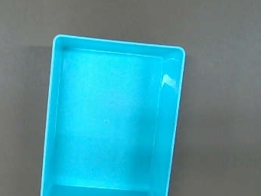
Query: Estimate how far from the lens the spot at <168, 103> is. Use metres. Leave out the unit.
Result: 0.618
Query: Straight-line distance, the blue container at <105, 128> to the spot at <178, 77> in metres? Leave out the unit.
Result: 0.191
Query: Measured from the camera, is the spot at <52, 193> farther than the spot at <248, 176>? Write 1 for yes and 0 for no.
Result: 0
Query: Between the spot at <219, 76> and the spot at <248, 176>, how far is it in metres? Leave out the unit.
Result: 0.244
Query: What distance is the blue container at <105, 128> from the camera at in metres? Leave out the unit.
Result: 0.649
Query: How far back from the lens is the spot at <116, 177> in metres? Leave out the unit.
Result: 0.657
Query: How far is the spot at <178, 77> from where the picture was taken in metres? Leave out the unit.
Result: 0.584
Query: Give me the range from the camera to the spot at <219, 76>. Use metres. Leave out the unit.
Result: 0.692
